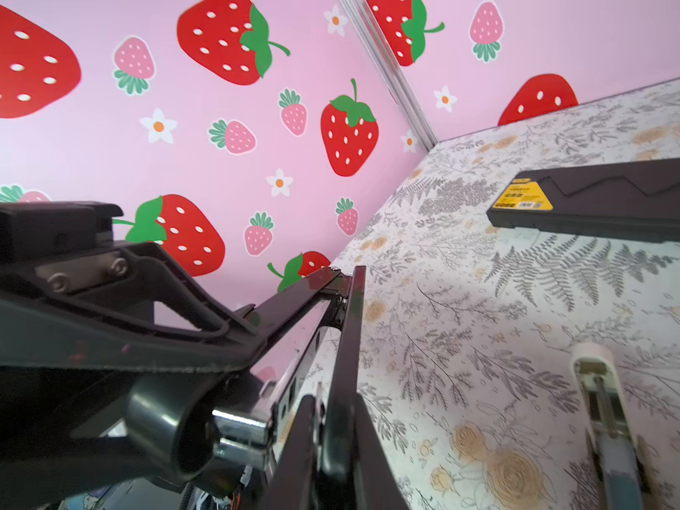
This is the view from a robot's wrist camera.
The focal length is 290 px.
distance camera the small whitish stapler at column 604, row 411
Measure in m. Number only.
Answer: 0.19
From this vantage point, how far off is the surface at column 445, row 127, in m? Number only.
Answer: 0.77
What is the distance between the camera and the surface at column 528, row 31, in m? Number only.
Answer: 0.50
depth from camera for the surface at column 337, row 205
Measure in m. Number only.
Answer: 0.75
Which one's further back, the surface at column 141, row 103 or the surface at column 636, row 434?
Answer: surface at column 141, row 103
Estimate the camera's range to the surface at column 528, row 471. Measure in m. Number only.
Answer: 0.22
